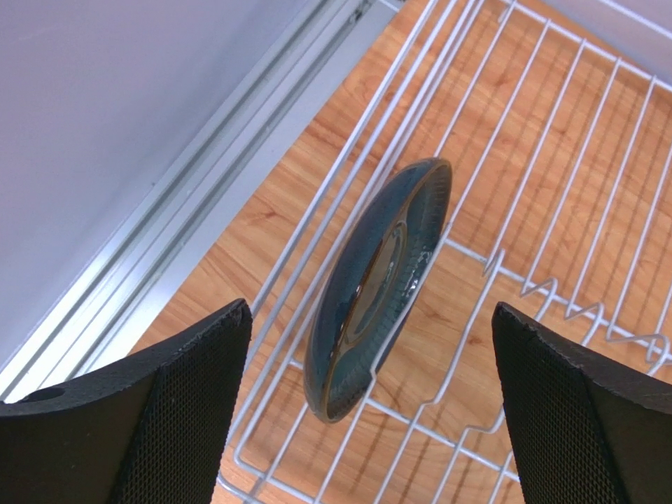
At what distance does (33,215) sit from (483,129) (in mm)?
290

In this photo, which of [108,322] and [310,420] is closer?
[310,420]

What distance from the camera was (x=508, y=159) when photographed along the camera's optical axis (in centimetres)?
32.4

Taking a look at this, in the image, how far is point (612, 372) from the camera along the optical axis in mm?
86

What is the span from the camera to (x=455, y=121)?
32.6 centimetres

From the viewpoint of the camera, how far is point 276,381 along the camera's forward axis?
0.917ft

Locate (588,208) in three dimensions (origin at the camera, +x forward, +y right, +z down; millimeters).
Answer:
(318, 185, -32)

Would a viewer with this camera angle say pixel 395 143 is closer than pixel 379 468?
No

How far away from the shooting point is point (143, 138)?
304mm

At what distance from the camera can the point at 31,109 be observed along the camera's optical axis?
0.714 feet

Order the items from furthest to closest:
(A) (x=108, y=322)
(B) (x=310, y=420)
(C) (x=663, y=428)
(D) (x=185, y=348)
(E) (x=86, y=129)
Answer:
(A) (x=108, y=322) > (B) (x=310, y=420) > (E) (x=86, y=129) > (D) (x=185, y=348) > (C) (x=663, y=428)

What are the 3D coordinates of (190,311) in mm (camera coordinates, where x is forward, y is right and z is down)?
(291, -90, 37)

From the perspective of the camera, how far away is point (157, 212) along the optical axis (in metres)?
0.333

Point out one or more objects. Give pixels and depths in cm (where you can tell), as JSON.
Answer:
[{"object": "dark slate blue plate", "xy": [376, 289]}, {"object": "metal wall rail", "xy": [128, 283], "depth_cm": 31.3}]

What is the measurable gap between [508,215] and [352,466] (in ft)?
0.641

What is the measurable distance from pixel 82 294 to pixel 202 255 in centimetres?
8.7

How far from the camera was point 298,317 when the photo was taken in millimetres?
290

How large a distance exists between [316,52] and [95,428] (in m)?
0.346
